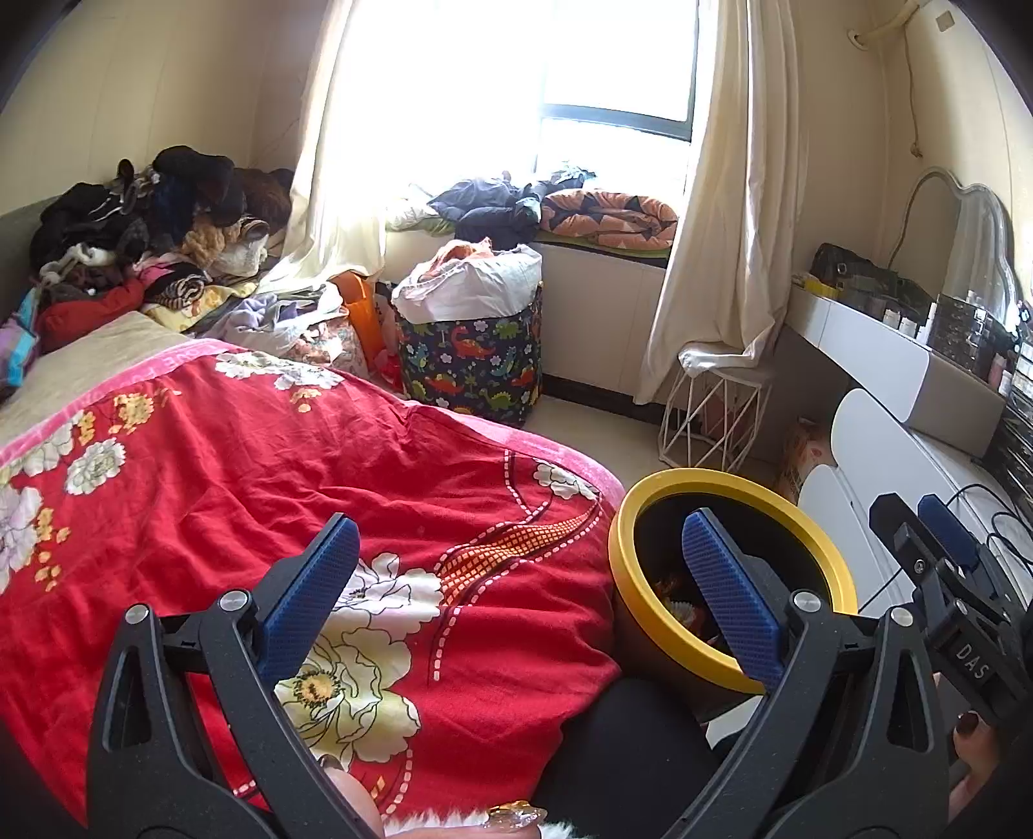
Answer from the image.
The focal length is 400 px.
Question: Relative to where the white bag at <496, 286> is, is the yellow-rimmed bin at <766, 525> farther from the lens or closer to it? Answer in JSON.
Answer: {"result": "closer"}

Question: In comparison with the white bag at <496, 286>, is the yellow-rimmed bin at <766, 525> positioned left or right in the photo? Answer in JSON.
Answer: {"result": "right"}

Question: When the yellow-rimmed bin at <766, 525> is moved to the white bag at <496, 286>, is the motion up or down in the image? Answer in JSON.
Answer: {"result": "up"}

